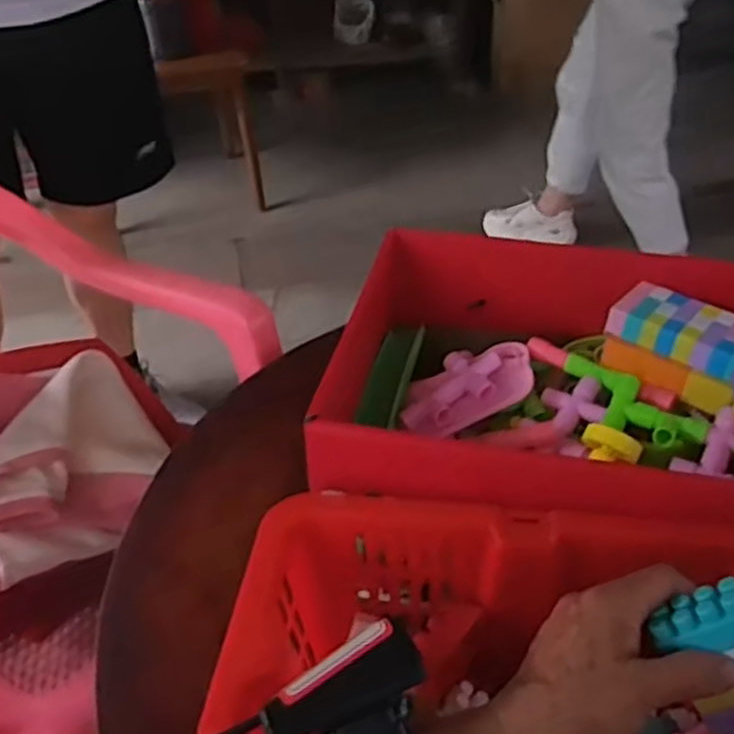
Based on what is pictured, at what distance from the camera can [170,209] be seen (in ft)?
6.855

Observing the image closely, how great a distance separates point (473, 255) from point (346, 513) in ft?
0.996

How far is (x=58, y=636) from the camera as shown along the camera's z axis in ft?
2.572

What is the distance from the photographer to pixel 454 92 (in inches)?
103.07

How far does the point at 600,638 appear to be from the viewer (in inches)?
13.30

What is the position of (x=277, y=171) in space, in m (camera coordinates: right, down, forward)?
(-0.265, -0.592, 2.443)

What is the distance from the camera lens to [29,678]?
73.7 centimetres

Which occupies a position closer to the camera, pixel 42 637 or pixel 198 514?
pixel 198 514

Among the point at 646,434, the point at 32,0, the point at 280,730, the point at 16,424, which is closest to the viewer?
the point at 280,730

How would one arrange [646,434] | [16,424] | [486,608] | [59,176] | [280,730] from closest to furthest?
[280,730]
[486,608]
[646,434]
[16,424]
[59,176]

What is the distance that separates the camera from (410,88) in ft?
8.569

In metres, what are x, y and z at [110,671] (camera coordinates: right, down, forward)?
(-0.185, 0.223, 0.570)

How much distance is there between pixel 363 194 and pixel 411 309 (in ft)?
5.124

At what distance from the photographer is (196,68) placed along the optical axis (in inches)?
75.44

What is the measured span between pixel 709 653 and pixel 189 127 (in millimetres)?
2077

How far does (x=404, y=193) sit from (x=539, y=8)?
2.451ft

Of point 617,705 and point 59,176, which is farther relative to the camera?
point 59,176

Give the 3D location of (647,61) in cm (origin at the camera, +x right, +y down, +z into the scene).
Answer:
(49.9, -53.5, 137.6)

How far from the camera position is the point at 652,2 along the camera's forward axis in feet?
4.368

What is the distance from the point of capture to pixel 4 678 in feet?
2.412

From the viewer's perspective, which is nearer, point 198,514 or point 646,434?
point 646,434

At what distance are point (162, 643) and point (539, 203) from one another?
1499 mm

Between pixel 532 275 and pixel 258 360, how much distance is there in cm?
32.9
